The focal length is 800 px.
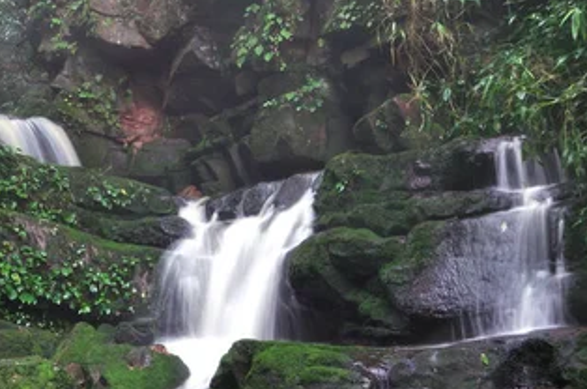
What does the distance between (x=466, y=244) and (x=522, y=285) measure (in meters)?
0.76

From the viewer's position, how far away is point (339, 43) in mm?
15019

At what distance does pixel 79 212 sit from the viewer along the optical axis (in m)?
12.7

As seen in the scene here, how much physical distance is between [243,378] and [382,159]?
15.3ft

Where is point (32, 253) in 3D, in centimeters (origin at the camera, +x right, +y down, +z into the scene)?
(-364, 82, 1094)

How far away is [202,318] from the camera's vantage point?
11.3 m

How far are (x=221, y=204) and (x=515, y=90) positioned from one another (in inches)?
231

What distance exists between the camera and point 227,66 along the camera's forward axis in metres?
16.7

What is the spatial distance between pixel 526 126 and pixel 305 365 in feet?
12.9

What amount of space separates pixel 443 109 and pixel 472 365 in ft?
18.4

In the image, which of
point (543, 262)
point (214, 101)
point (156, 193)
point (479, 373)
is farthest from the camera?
point (214, 101)

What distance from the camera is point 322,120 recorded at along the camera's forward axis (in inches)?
580

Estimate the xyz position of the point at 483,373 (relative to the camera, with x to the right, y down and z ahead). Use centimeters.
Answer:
(179, 169, 765)

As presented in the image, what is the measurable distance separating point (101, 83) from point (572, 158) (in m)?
11.6

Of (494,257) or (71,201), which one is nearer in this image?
(494,257)

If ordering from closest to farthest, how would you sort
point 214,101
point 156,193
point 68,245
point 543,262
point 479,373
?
point 479,373 < point 543,262 < point 68,245 < point 156,193 < point 214,101

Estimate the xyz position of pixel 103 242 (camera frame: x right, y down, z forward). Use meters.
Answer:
(-2.82, 0.71, 11.75)

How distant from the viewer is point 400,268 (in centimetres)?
930

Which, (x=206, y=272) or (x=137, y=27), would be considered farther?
(x=137, y=27)

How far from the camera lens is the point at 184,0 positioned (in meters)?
16.9

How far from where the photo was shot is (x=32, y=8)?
1853 centimetres

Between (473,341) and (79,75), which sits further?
(79,75)

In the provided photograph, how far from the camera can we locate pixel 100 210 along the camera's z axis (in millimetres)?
13090
